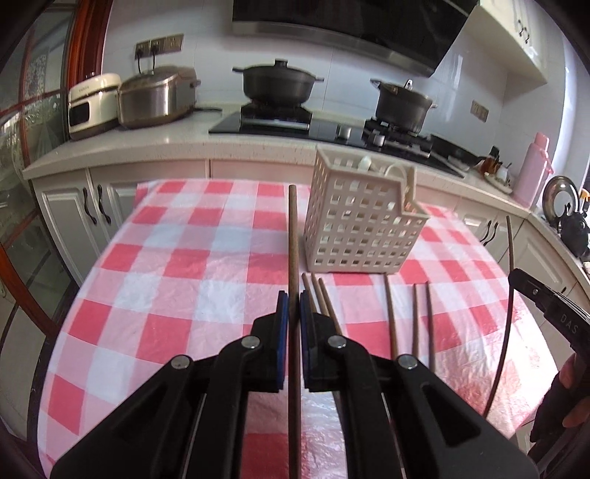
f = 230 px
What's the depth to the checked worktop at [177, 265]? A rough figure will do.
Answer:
27 centimeters.
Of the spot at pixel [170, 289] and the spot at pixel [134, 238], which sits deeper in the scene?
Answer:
The spot at pixel [134, 238].
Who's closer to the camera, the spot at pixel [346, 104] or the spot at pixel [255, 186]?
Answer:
The spot at pixel [255, 186].
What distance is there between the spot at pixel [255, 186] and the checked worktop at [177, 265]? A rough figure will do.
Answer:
27 centimeters.
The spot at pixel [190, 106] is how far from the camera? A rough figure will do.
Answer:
68 centimeters.
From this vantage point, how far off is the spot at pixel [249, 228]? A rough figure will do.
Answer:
36 centimeters.
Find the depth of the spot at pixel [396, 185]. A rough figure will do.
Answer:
22 centimeters.
